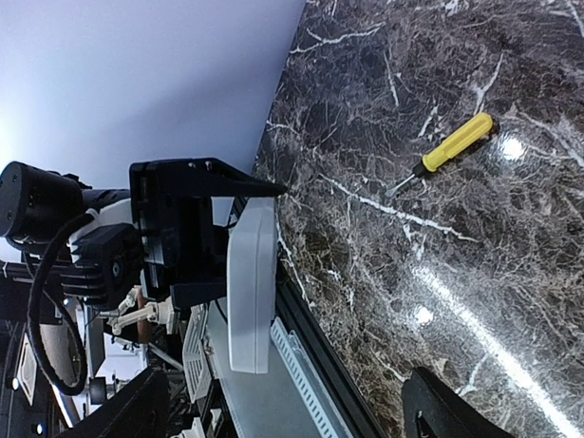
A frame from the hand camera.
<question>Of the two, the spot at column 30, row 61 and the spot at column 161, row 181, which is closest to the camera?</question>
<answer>spot at column 161, row 181</answer>
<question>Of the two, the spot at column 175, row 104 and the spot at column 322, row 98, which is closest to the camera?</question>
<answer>spot at column 322, row 98</answer>
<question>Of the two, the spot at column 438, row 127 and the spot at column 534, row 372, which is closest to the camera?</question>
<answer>spot at column 534, row 372</answer>
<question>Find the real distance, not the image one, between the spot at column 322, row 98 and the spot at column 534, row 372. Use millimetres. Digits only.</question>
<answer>469</answer>
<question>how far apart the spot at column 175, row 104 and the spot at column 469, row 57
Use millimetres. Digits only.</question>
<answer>571</answer>
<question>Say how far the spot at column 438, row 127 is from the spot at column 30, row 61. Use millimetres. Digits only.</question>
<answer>728</answer>
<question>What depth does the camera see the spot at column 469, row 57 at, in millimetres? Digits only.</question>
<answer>268</answer>
